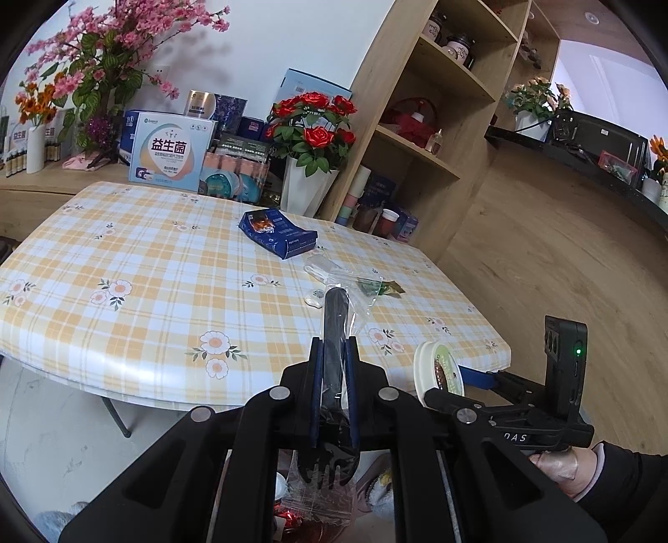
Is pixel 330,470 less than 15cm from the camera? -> Yes
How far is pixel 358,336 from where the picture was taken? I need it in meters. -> 0.414m
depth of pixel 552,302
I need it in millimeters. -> 582mm
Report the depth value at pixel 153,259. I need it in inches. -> 14.1in
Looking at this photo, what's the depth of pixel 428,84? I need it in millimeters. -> 873mm
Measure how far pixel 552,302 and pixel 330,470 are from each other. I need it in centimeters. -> 85.4cm
